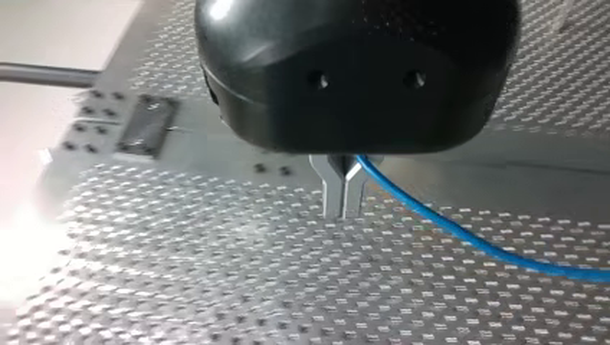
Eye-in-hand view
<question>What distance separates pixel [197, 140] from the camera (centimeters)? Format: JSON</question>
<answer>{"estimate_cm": 53.7}</answer>
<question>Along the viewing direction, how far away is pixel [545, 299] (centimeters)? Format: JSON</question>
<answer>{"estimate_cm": 41.0}</answer>
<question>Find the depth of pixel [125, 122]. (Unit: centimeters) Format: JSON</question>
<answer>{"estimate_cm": 55.6}</answer>
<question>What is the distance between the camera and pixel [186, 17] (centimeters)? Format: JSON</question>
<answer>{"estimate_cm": 67.4}</answer>
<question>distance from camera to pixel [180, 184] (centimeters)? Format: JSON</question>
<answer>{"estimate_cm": 50.2}</answer>
